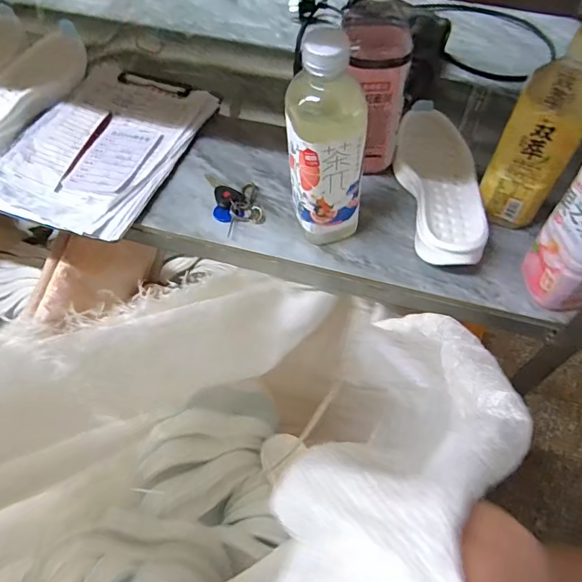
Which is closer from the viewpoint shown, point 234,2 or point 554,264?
point 554,264

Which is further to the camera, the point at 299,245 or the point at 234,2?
the point at 234,2

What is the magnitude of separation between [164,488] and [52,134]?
543mm

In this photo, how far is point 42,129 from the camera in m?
0.696

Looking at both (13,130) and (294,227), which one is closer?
(294,227)

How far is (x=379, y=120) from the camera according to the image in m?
0.563

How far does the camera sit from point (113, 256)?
1.147m

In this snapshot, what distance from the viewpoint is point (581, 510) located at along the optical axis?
124.4 cm

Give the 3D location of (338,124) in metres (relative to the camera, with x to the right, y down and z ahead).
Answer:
(0.046, -0.155, 0.440)

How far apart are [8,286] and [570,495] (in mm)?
1805

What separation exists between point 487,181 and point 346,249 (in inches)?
7.33

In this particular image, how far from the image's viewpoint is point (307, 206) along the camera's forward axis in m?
0.521

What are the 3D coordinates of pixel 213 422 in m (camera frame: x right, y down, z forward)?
(-0.118, 0.203, 0.699)

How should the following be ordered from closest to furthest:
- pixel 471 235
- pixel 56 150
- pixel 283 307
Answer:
pixel 471 235 < pixel 283 307 < pixel 56 150

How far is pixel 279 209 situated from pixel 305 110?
0.644 ft

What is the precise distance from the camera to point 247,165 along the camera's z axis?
0.665m

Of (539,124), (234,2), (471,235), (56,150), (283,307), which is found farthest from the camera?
(234,2)

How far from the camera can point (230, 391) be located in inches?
27.22

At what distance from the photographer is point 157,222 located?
0.602 meters

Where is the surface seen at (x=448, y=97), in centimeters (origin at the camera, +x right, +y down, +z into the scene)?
(26.6, -32.3, 78.3)

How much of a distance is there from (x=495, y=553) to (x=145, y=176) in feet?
1.992

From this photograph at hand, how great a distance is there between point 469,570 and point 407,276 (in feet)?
1.495

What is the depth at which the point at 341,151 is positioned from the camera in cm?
46.0
